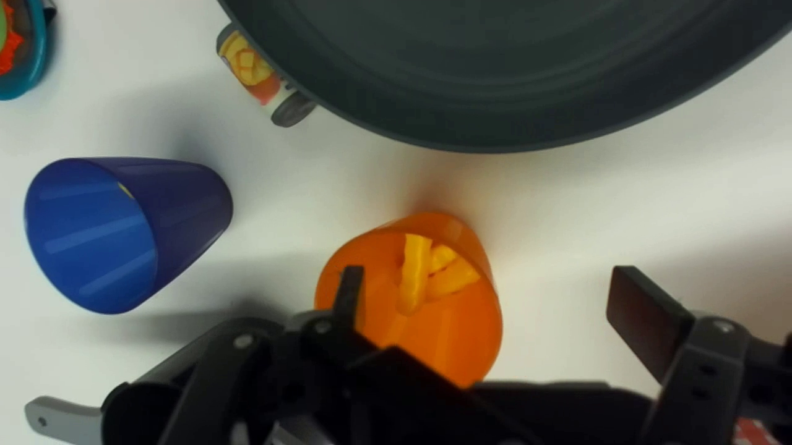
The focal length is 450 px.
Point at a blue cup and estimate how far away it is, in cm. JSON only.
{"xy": [93, 241], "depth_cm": 25.3}
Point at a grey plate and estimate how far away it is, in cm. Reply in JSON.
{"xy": [495, 68], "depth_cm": 19.6}
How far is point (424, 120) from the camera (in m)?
0.188
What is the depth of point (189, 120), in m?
0.275
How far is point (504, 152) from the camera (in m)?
0.172
